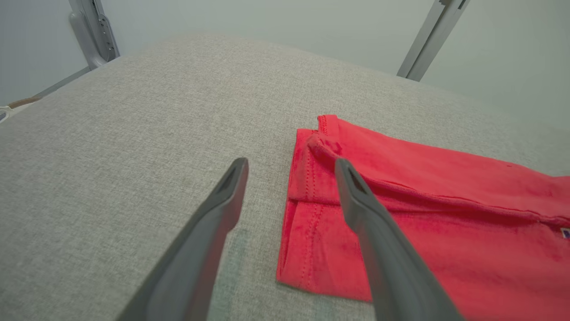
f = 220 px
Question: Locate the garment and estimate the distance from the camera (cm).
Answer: (445, 201), 15.3cm

